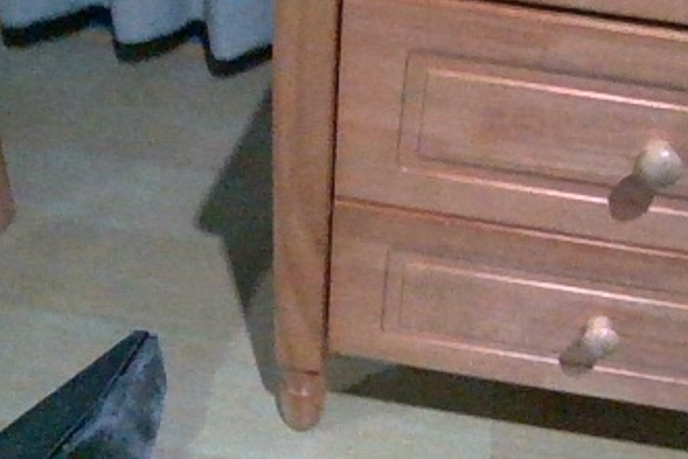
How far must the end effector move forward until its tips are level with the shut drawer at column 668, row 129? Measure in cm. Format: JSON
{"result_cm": 33.6}

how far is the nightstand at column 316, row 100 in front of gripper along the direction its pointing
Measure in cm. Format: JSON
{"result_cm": 35.9}

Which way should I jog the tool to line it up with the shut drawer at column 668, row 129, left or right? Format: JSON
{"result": "right"}

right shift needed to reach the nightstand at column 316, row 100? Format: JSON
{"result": false}

